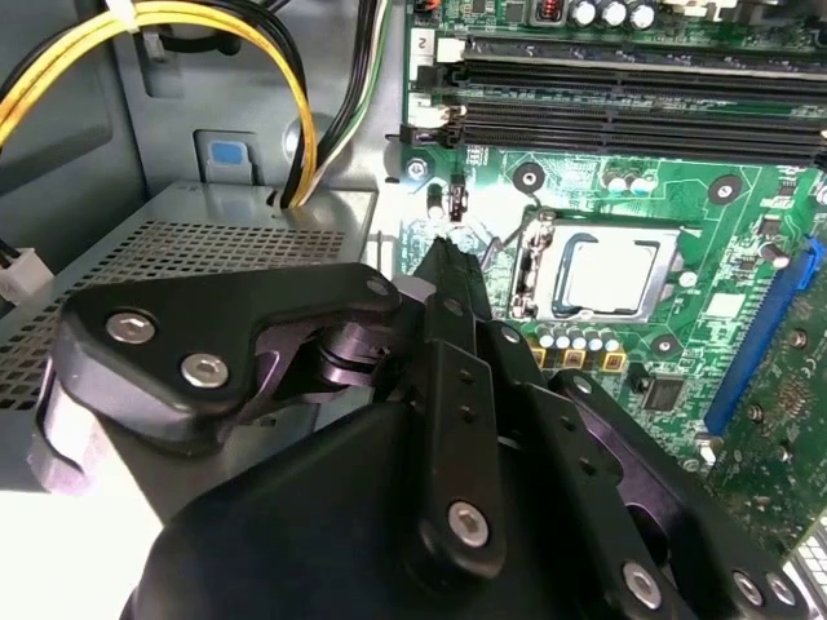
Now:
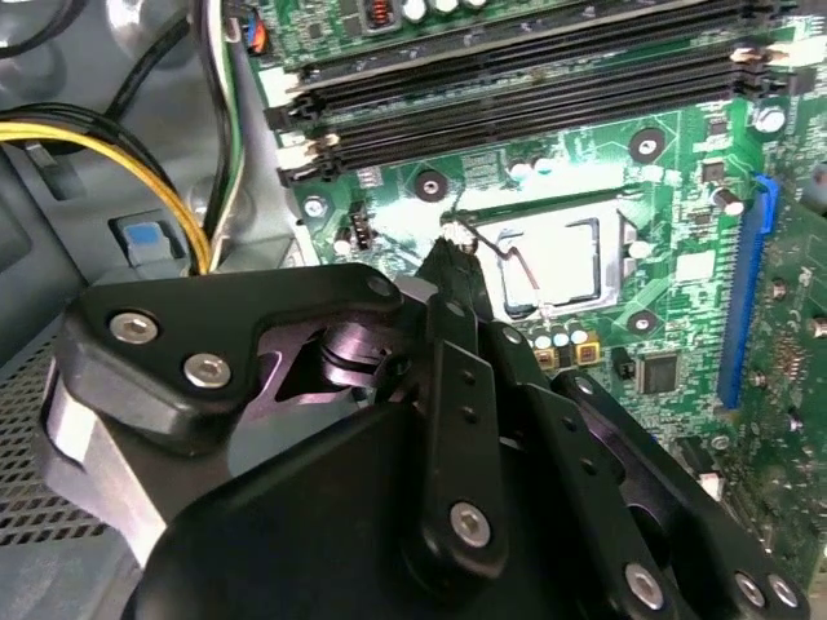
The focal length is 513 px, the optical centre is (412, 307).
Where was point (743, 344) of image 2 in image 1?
[745, 381]
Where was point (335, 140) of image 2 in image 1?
[463, 111]
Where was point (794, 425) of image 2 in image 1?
[785, 456]
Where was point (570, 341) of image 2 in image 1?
[603, 348]
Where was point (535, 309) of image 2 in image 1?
[577, 312]
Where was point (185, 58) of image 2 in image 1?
out of view
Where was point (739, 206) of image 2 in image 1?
[785, 261]
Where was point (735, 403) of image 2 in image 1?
[721, 432]
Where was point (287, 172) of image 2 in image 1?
[414, 130]
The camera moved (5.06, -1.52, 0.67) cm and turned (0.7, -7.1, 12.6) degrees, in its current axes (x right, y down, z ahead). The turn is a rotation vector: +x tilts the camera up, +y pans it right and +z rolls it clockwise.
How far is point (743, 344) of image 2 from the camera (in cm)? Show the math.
In image 1: (745, 381)
Lens distortion: small
With the camera's turn undone = (745, 381) rotated by (-0.7, 7.1, -12.6) degrees = (854, 306)
Shift in x = 854 − 743 = 111 px
Pixels from centre = 854 − 412 = 442 px
Depth = (focal length × move right − pixels from centre × move ahead) ÷ shift = (513 × 5.06 − 442 × 0.67) ÷ 111 = (2595.78 − 296.14) ÷ 111 = 2299.64 ÷ 111 = 20.7 cm
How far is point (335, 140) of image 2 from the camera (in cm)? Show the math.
In image 1: (463, 111)
Lens distortion: small
With the camera's turn undone = (463, 111) rotated by (-0.7, 7.1, -12.6) degrees = (483, 102)
Shift in x = 483 − 335 = 148 px
Pixels from centre = 483 − 412 = 71 px
Depth = (focal length × move right − pixels from centre × move ahead) ÷ shift = (513 × 5.06 − 71 × 0.67) ÷ 148 = (2595.78 − 47.57) ÷ 148 = 2548.21 ÷ 148 = 17.2 cm
